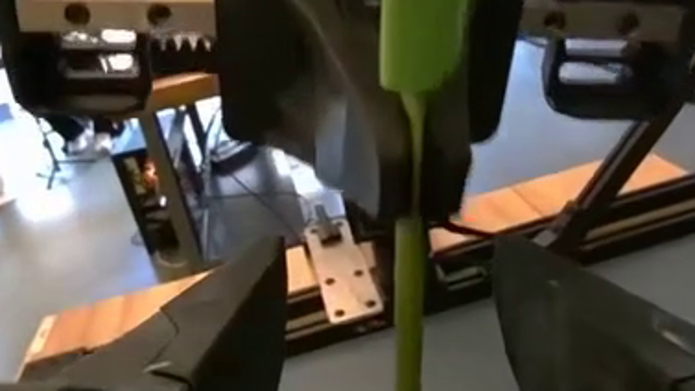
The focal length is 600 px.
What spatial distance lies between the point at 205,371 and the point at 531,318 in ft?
0.164

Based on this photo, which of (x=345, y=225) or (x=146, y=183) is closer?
(x=345, y=225)

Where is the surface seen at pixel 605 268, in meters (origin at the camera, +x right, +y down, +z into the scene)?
(0.240, 0.067, 0.564)

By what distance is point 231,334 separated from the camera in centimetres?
7.0

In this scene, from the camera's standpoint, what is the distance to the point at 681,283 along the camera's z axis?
526 mm

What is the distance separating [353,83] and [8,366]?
2328 mm

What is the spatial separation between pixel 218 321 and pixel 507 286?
0.049 metres

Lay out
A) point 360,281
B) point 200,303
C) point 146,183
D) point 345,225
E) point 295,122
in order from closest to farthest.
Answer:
point 200,303 < point 295,122 < point 360,281 < point 345,225 < point 146,183

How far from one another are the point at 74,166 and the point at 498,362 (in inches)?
147.20

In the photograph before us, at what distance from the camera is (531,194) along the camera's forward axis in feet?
2.300

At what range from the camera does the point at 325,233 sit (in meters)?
0.682

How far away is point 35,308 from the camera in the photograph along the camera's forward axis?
233.2 centimetres

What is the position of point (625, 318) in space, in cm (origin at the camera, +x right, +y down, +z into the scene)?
(3.4, 1.5, 7.4)

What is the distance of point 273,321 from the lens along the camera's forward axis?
91 mm

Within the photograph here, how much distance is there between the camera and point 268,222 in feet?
8.039

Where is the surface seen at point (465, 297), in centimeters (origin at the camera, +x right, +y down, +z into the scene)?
(10.9, 9.4, 56.2)

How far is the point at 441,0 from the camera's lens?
0.279 ft

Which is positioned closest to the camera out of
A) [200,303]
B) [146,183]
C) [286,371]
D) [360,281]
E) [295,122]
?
[200,303]

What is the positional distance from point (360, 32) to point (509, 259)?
1.99 inches

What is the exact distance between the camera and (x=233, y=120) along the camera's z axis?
157 mm

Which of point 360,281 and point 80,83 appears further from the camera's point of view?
point 360,281

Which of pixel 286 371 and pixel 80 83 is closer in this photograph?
pixel 80 83

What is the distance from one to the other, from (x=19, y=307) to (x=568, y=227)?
240.2cm
